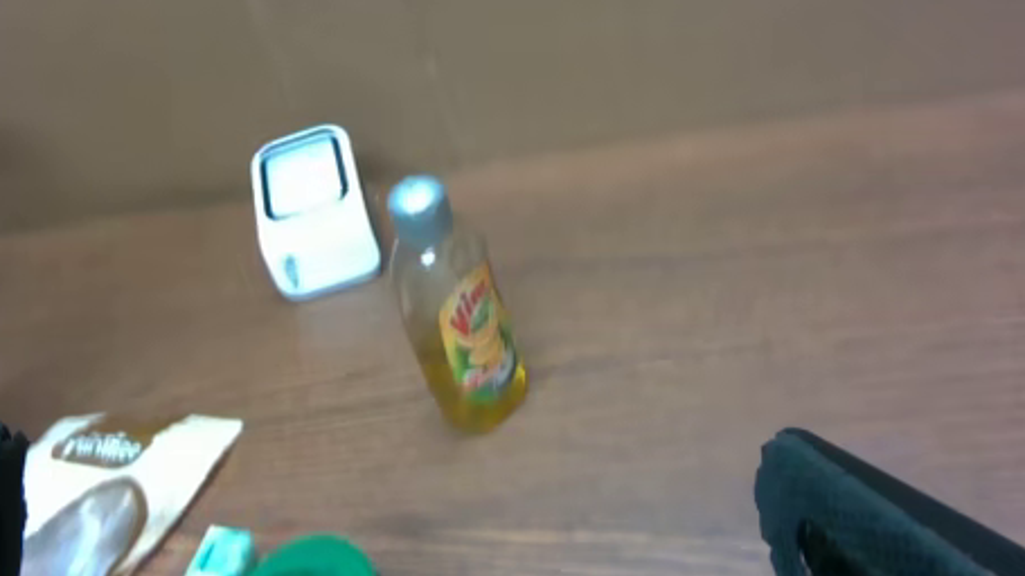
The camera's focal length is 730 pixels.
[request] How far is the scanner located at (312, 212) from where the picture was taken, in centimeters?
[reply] 58.5 cm
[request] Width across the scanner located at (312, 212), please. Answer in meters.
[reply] 0.090 m
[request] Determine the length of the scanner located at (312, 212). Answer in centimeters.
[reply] 14.2 cm
